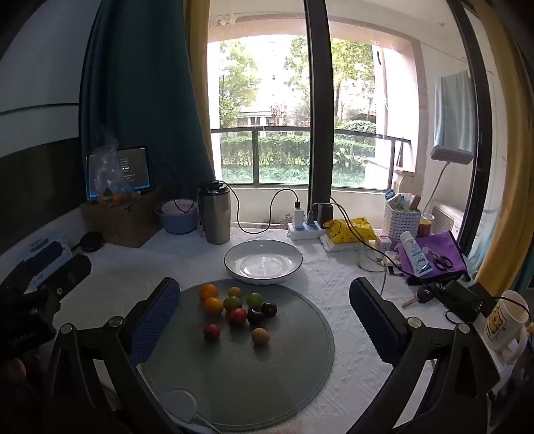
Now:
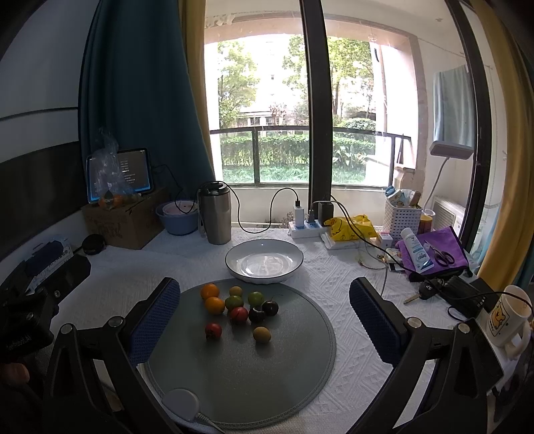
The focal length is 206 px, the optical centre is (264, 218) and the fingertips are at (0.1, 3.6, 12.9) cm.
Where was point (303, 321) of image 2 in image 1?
[302, 324]
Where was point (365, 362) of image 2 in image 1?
[363, 365]
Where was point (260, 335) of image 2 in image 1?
[259, 336]
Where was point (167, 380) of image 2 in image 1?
[165, 381]
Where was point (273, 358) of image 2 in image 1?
[271, 360]
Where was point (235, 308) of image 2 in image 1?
[233, 309]
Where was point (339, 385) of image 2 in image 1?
[337, 387]
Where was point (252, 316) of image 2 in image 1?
[250, 317]
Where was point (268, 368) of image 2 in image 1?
[266, 370]
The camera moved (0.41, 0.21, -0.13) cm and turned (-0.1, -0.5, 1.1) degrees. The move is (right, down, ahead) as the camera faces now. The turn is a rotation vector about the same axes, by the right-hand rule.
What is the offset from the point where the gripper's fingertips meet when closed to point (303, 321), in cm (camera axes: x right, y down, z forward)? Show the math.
In image 1: (302, 324)
Lens distortion: too large to triangulate
Estimated depth ≈ 31.4 cm
Right of the camera ≈ 6.8 cm
Down from the camera ≈ 17.6 cm
From the fingertips = (right, down, depth) - fingertips = (6.8, 17.6, 31.4) - (0.1, 3.6, 12.9) = (6.7, 14.0, 18.5) cm
Between the fingers? no
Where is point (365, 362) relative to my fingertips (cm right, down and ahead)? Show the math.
In image 1: (363, 365)
Lens distortion: too large to triangulate
Estimated depth ≈ 22.0 cm
Right of the camera ≈ 15.0 cm
Down from the camera ≈ 21.2 cm
From the fingertips = (right, down, depth) - fingertips = (15.0, 21.2, 22.0) - (0.1, 3.6, 12.9) = (14.9, 17.6, 9.1) cm
Between the fingers? no
